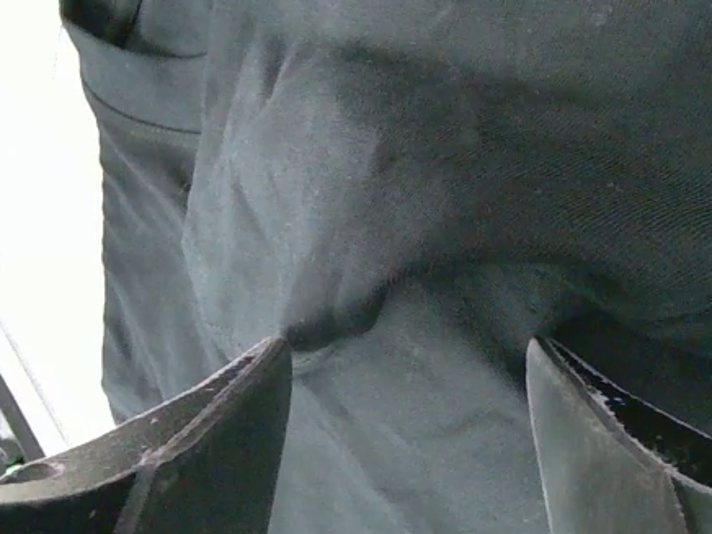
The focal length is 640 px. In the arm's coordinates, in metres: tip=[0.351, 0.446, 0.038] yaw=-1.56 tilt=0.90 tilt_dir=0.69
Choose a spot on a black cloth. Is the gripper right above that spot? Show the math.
Black cloth: at (490, 111)
Going straight down, the gripper lands at: (452, 330)
Error right in the picture ≈ 0.012 m
Error up in the picture ≈ 0.054 m
Picture right, in the arm's axes = (cos(yaw), sin(yaw)) = (cos(-1.56), sin(-1.56)) = (0.011, -1.000)
Picture up, in the arm's axes = (-sin(yaw), cos(yaw)) = (1.000, 0.011)
Move = error right × picture right + error up × picture up = 0.012 × (0.011, -1.000) + 0.054 × (1.000, 0.011) = (0.054, -0.011) m
Goal = tip + move = (0.351, 0.446) + (0.054, -0.011) = (0.405, 0.435) m
Distance to move = √(0.054² + (-0.011)²) = 0.055 m
Lined up (within 0.02 m)? 0.055 ≥ 0.02, so no
